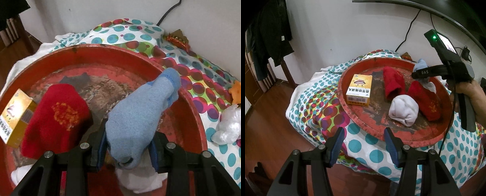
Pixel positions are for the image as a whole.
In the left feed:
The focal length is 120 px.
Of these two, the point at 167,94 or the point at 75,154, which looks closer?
the point at 75,154

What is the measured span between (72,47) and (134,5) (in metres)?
0.217

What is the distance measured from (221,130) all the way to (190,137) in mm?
62

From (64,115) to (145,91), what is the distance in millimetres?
89

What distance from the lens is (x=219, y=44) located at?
19.2 centimetres

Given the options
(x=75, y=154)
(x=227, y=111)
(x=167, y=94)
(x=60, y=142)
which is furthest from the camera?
(x=227, y=111)

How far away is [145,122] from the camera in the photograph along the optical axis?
0.082 meters

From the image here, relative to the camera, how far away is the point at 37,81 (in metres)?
0.202

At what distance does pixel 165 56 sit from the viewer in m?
0.230

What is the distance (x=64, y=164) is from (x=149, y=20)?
34.7 centimetres

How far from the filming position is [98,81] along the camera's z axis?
202 mm

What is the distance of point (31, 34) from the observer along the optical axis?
1.310 m

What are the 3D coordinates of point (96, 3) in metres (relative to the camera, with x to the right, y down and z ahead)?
(-0.092, -0.332, 0.334)

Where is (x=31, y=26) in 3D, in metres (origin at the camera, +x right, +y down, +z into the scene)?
(-1.150, -0.881, 1.053)

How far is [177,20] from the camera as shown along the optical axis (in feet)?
0.745

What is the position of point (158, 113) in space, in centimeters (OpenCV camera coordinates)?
(2.7, 1.2, 8.7)

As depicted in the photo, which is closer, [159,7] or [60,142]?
[60,142]

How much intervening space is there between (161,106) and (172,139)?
89 mm

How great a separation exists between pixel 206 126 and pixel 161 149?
0.136m

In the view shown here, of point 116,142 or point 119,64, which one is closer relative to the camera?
point 116,142

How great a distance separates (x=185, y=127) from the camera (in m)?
0.142

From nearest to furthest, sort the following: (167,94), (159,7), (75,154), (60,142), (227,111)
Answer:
1. (75,154)
2. (167,94)
3. (60,142)
4. (227,111)
5. (159,7)

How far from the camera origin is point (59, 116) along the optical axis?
0.122 m
